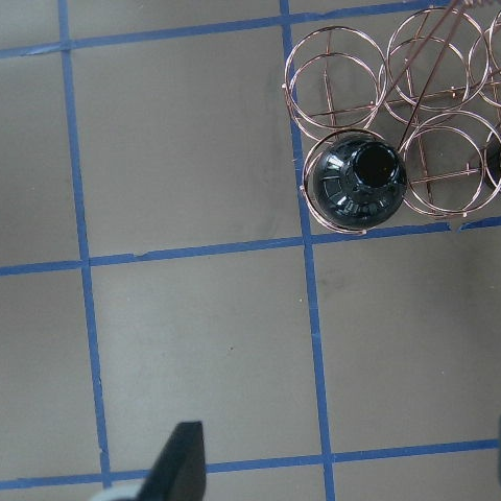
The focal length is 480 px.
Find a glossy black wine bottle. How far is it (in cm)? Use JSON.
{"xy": [359, 180], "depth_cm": 26.7}
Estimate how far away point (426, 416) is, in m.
0.523
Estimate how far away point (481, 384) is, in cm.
52.1
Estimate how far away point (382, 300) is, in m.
0.522
